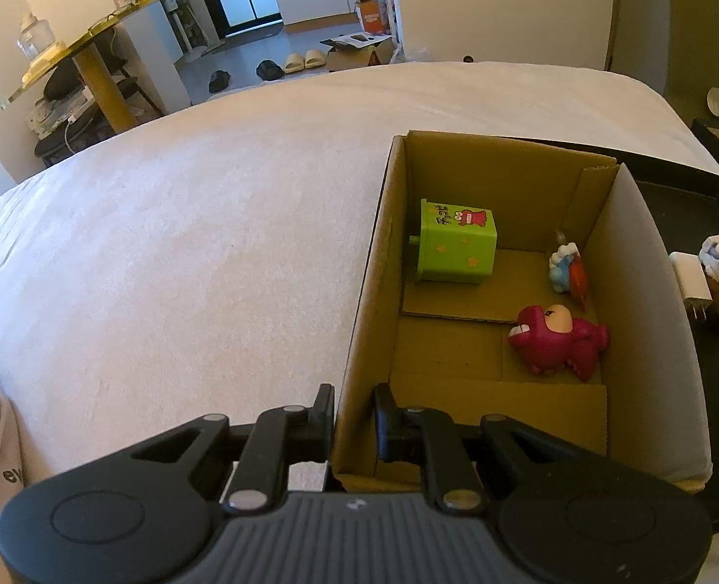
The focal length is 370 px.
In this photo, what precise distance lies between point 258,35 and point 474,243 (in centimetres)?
292.0

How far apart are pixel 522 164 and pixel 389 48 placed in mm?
1364

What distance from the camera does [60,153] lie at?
1006 mm

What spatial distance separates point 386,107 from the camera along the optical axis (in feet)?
1.374

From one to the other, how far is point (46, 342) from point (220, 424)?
39.6 centimetres

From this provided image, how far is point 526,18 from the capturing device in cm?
101.4

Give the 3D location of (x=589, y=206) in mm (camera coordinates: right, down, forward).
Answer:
(156, -60, 208)

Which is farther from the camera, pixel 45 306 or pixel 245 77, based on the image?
pixel 245 77

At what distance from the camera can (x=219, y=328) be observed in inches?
10.63

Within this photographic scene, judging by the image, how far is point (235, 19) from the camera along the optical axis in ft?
7.549

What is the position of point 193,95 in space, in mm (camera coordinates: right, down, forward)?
(-932, -1127, 1702)

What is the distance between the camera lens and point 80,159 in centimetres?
58.0

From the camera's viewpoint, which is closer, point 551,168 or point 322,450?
point 322,450

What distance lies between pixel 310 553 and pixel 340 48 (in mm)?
1543

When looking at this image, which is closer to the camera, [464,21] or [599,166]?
[599,166]

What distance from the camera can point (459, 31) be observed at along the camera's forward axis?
1.118 metres

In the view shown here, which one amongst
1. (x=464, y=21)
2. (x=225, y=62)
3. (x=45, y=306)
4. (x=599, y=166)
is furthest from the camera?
(x=225, y=62)

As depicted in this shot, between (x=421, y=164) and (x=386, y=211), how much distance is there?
0.240 ft

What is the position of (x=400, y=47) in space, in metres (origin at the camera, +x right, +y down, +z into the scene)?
(0.153, -0.911, 1.133)

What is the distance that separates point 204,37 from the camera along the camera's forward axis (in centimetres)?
228.8

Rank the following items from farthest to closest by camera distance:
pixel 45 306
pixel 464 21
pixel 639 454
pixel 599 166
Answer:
pixel 464 21 > pixel 45 306 > pixel 599 166 > pixel 639 454

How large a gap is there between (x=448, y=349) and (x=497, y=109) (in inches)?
12.95

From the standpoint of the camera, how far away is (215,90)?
1.658 metres
